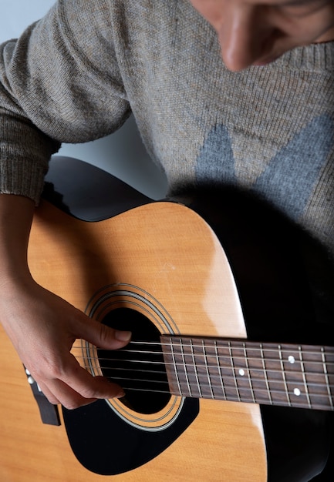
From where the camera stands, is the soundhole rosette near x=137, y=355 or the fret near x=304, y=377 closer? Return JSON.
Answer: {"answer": "fret"}
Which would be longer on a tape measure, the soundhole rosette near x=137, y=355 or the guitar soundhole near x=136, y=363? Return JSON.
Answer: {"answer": "soundhole rosette"}
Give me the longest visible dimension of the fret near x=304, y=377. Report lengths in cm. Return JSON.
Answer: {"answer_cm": 4.9}
